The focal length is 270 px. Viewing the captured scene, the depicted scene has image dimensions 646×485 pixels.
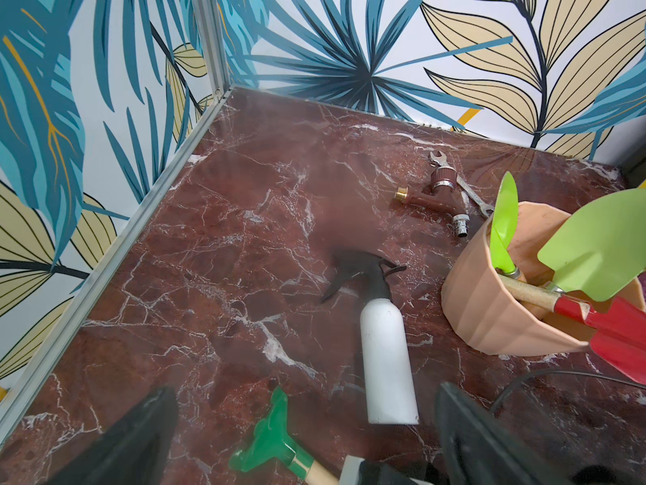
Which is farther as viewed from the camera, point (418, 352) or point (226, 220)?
point (226, 220)

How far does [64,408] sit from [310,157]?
17.33 inches

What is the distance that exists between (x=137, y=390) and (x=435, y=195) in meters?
0.46

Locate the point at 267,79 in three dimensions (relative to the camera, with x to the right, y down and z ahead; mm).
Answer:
(-120, -328, 572)

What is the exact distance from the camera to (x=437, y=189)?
0.44 m

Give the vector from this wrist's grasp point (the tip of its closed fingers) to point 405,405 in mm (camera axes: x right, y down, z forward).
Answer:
(83, 93, 165)

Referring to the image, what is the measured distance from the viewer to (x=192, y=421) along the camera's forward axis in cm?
26.8

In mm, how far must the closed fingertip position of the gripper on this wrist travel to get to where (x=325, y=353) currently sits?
234

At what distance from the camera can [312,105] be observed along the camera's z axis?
55.0 cm

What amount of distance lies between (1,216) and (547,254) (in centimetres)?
57.0

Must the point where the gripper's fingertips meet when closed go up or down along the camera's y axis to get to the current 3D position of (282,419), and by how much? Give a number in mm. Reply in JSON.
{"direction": "down", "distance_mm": 120}

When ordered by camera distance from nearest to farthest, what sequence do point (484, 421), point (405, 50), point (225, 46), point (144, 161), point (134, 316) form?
1. point (484, 421)
2. point (134, 316)
3. point (144, 161)
4. point (405, 50)
5. point (225, 46)

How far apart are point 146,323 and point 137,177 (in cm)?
24.4

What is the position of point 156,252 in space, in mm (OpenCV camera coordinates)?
(-226, 12, 352)

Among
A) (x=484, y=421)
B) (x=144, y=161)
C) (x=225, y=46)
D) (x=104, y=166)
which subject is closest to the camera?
(x=484, y=421)

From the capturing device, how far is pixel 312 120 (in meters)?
0.53

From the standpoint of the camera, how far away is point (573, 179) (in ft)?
1.72

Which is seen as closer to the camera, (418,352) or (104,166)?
(418,352)

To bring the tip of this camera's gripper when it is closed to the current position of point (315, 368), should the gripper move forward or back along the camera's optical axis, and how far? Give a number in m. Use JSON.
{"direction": "forward", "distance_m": 0.213}

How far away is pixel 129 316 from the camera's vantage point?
0.31 meters

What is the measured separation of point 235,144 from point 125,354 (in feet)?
1.12

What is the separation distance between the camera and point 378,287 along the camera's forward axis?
1.083 feet

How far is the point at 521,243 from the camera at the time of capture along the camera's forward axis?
0.35m

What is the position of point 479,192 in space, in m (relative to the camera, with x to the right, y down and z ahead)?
(0.261, -0.079, 0.478)

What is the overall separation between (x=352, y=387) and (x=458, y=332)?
0.466 ft

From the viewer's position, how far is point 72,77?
0.945 ft

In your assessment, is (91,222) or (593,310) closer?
(593,310)
